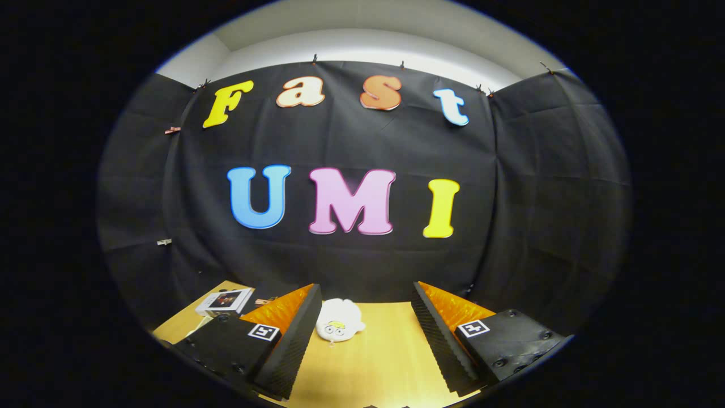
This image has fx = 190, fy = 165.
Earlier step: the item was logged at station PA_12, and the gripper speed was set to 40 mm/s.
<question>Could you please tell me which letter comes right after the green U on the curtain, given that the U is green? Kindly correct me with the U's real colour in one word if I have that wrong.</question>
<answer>Blue</answer>
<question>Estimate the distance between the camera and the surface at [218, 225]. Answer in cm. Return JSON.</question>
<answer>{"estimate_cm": 71.4}</answer>
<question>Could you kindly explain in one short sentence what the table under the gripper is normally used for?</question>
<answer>A table is normally used for holding things at a convenient height.</answer>
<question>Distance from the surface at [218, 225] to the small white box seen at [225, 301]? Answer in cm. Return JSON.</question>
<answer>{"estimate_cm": 44.8}</answer>
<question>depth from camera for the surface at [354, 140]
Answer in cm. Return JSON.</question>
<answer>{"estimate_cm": 76.8}</answer>
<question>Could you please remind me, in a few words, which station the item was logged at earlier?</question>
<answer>Station PA_12</answer>
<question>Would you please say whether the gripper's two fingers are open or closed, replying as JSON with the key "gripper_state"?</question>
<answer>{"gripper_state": "open"}</answer>
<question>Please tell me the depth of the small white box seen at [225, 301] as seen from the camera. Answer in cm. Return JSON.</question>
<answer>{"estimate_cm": 46.4}</answer>
